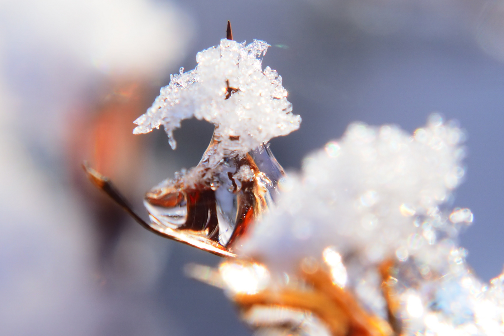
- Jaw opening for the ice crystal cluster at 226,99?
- 10 mm
